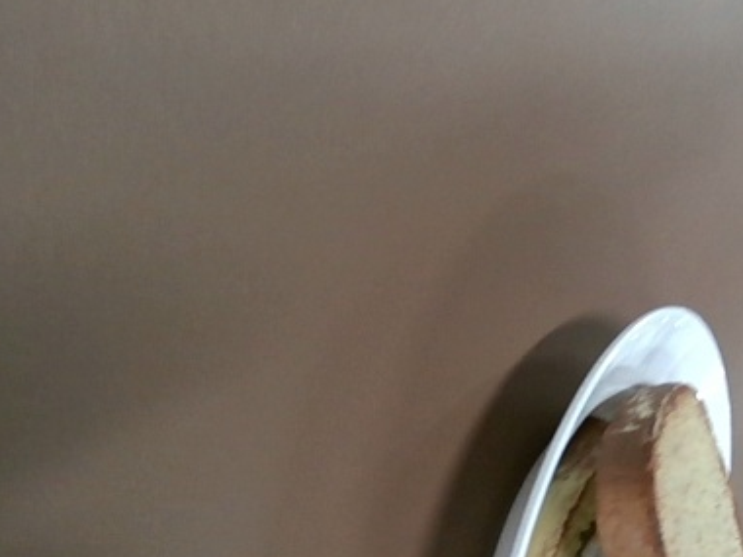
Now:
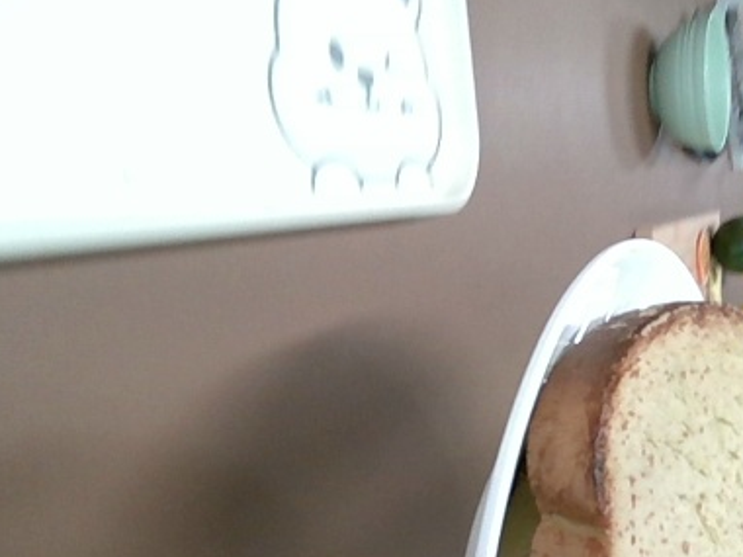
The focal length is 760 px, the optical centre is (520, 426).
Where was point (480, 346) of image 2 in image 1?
[661, 38]
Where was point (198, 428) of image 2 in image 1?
out of view
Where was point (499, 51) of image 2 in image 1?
out of view
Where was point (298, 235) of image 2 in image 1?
out of view
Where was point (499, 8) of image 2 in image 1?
out of view
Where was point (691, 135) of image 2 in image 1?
out of view
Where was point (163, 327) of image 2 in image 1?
out of view
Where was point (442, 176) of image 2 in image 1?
out of view
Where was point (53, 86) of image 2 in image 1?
out of view
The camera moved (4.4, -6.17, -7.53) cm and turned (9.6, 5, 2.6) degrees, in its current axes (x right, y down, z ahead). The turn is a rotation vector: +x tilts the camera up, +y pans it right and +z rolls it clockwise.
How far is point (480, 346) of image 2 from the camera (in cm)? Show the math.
In image 1: (661, 38)
Lens distortion: small
With the camera's turn undone = (661, 38) rotated by (-9.6, -5, -2.6) degrees = (573, 186)
Parallax in y = 186 - 346 = -160 px
Pixels from centre = 186 - 426 = -240 px
Depth = (focal length * move down - pixels from centre * move ahead) / parallax = (760 * (-6.17) - (-240) * (-7.53)) / (-160) = (-4689.2 - 1807.2) / (-160) = -6496.4 / (-160) = 40.6 cm
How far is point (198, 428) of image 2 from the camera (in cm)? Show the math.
In image 1: out of view, so can't triangulate
Depth ≈ 23.1 cm
